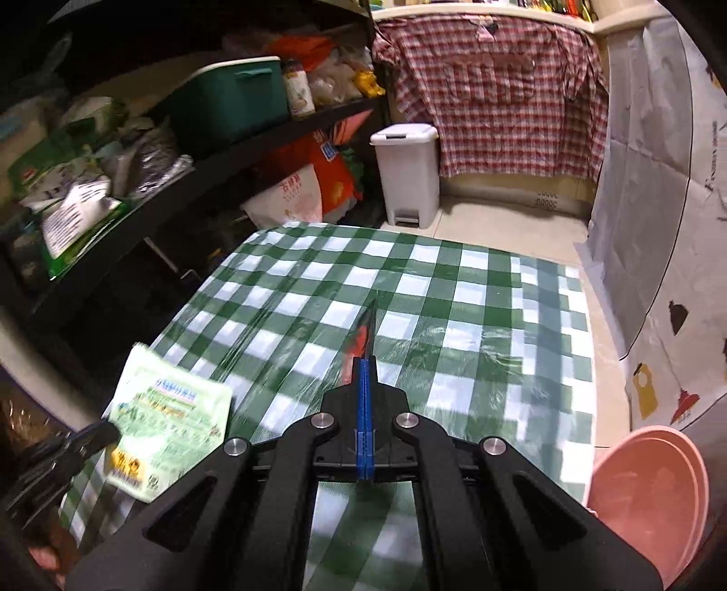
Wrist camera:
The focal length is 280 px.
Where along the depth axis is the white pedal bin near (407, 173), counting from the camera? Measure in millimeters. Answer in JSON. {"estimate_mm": 832}
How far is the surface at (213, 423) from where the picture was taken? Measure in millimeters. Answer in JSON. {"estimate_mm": 192}
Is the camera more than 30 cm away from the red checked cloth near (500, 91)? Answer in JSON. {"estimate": true}
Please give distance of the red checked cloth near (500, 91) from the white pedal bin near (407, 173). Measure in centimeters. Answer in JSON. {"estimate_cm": 46.7}
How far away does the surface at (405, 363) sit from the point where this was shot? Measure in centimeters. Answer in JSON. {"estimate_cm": 22.7}
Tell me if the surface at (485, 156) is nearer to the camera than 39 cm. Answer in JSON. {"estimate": false}
